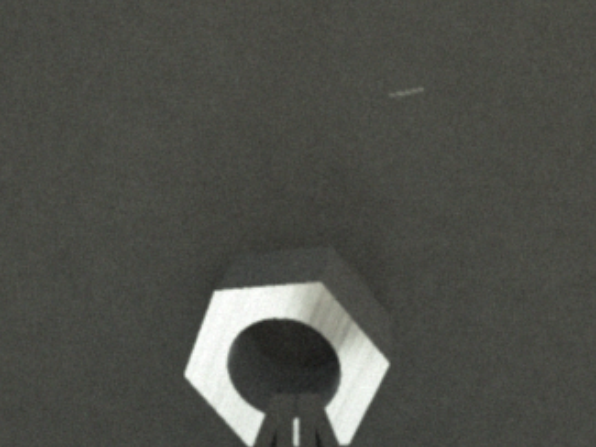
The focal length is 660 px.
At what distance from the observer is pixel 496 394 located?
15.5cm

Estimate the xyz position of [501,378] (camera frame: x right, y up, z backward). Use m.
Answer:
(0.047, -0.036, -0.154)

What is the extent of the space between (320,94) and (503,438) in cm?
9.3

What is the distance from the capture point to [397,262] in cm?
14.8

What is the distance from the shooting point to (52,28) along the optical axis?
0.467 ft

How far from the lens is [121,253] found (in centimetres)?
15.8

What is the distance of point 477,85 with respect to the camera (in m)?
0.13

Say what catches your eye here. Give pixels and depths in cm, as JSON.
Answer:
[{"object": "nut", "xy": [305, 297], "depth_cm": 13.2}]

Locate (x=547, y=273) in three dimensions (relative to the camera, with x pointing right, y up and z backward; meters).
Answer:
(0.054, -0.011, -0.144)

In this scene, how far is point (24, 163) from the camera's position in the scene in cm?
15.4

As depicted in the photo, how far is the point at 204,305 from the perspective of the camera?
159mm

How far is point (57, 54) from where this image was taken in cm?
14.4
